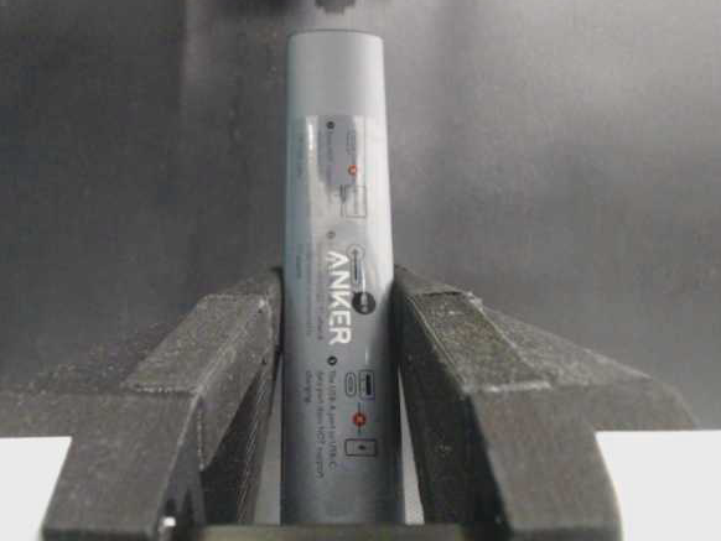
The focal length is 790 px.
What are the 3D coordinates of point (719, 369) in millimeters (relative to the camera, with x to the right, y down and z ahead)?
(107, 30, 237)

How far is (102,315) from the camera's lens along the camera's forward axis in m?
0.212

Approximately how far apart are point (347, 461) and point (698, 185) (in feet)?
0.547

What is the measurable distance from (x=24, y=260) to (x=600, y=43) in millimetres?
189

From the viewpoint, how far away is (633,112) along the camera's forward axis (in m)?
0.252

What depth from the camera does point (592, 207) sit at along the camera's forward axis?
0.242m

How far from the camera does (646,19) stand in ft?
0.851

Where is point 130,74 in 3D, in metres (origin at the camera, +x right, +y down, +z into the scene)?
(-0.067, -0.057, 0.228)

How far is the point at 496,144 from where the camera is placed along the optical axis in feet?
0.794

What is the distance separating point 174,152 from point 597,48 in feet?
0.456

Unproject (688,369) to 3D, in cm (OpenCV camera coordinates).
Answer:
(9.7, 2.9, 23.6)

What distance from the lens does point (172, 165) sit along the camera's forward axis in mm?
224

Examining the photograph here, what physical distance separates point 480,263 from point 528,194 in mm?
27

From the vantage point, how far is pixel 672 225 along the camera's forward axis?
9.65 inches

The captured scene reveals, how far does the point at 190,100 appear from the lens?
0.229 meters

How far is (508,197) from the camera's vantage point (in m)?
0.239

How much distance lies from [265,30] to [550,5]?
0.305 ft

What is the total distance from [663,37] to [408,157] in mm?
98
